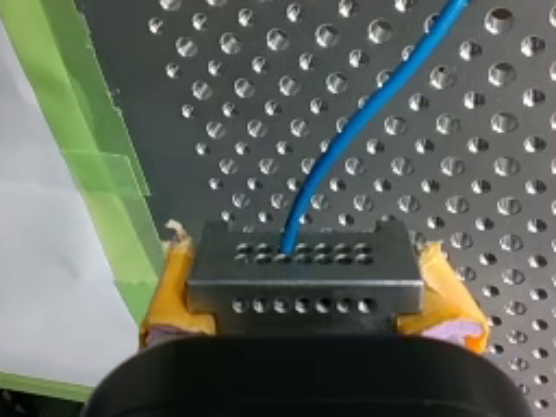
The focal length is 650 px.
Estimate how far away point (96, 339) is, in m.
0.436
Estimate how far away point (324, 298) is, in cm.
10.9
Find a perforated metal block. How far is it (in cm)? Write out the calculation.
Pixel: (335, 287)
Edges: (190, 277), (420, 277)
Span in pixels = 420 - 190 = 230 px
Actual span ~ 3.8 cm
Distance from the camera = focal length * actual span / span in pixels = 650 * 3.8 / 230 = 10.7 cm
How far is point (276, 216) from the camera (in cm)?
31.0
